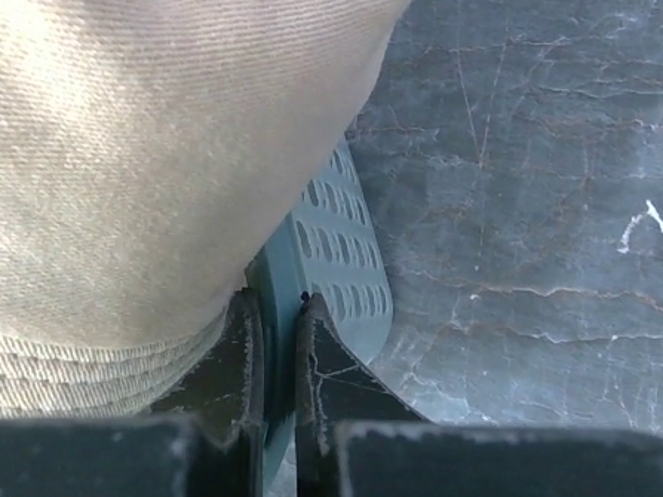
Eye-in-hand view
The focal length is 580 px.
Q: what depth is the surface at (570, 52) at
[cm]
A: 27.9
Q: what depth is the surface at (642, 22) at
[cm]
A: 26.7
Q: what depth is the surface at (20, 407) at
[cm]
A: 9.0
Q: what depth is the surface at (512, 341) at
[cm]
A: 28.3
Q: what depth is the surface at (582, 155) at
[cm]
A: 27.5
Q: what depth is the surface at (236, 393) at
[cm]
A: 8.4
